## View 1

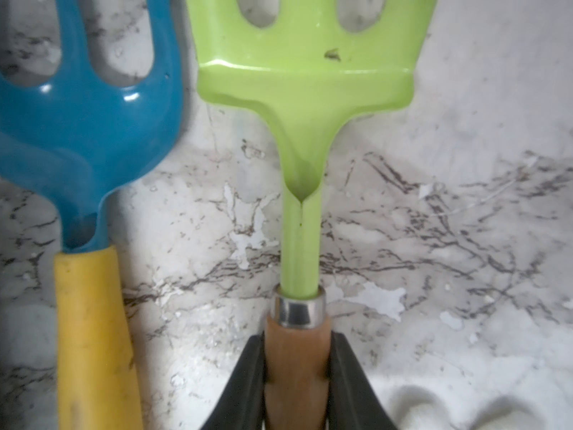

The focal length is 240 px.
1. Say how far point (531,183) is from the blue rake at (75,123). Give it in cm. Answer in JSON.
{"result_cm": 16.5}
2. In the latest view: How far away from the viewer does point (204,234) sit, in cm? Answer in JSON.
{"result_cm": 9.4}
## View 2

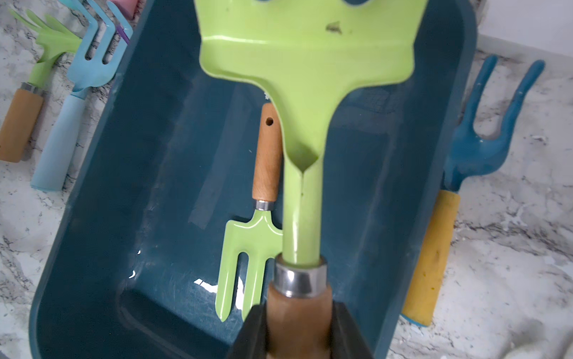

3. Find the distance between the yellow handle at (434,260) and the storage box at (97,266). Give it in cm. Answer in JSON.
{"result_cm": 29.0}
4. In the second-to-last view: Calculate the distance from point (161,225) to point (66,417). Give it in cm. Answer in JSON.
{"result_cm": 6.4}
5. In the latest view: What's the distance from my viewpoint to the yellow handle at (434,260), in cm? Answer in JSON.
{"result_cm": 18.0}
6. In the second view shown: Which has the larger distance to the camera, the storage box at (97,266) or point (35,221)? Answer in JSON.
{"result": "point (35,221)"}
